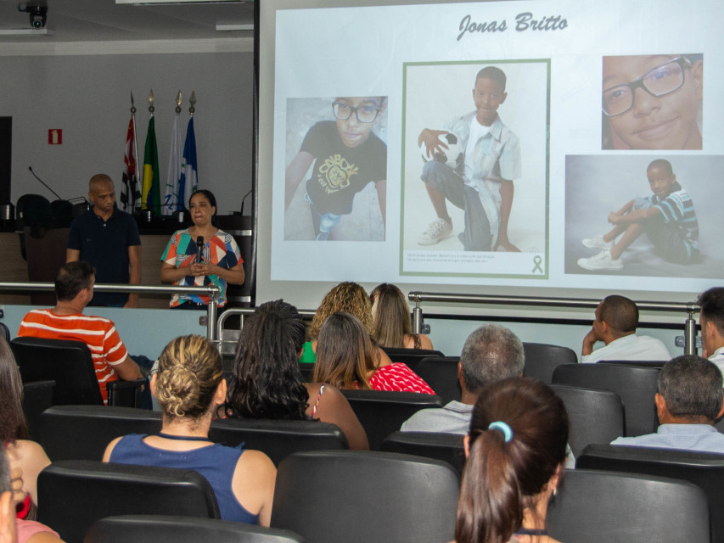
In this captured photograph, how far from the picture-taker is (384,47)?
5.46 metres

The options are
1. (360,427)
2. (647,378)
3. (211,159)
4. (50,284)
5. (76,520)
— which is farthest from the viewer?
(211,159)

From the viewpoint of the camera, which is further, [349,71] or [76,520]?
[349,71]

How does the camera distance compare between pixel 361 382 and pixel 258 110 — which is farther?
pixel 258 110

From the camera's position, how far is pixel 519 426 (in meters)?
1.42

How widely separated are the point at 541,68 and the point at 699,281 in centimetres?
155

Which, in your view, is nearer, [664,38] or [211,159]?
[664,38]

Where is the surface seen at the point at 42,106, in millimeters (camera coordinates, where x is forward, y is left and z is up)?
(11246, 4250, 2196)

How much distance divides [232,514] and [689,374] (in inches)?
53.1

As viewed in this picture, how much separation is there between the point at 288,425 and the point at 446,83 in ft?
12.0

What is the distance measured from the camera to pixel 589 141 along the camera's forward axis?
5251mm

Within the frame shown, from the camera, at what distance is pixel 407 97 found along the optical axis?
5.45 meters

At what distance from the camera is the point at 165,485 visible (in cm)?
163

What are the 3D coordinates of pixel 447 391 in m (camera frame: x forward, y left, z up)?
(3.45, -0.34, -0.47)

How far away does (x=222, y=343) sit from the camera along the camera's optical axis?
15.3ft

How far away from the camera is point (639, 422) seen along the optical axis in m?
3.31

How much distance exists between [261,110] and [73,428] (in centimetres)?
365

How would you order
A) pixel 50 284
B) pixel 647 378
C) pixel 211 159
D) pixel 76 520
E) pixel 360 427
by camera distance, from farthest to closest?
1. pixel 211 159
2. pixel 50 284
3. pixel 647 378
4. pixel 360 427
5. pixel 76 520

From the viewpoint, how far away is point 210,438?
2.26 meters

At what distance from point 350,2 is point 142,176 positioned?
19.3 feet

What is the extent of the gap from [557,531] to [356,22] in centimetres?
421

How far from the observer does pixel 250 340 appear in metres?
2.55

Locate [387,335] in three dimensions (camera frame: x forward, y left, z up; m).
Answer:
(4.02, -0.12, -0.30)
